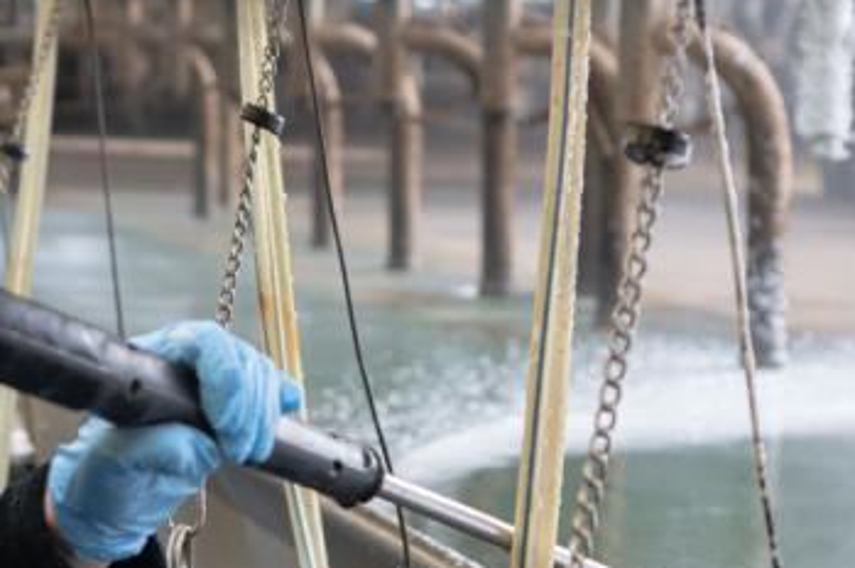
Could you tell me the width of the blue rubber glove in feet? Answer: about 0.3 ft
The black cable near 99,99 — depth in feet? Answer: about 8.0 ft
